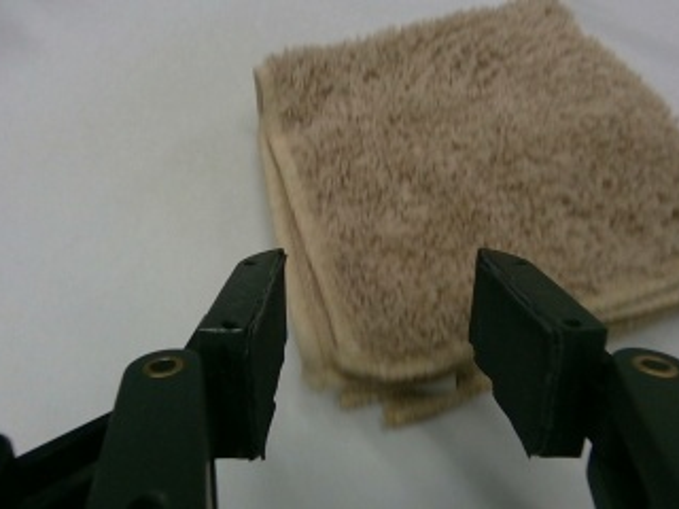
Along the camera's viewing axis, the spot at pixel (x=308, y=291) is 13.1 cm out.
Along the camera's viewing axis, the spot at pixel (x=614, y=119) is 14.4 cm out.
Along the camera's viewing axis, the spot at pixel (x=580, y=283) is 12.4 cm out.
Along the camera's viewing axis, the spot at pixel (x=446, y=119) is 15.6 cm out.
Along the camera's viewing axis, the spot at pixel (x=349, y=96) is 16.6 cm out.
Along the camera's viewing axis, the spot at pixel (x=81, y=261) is 16.2 cm out.
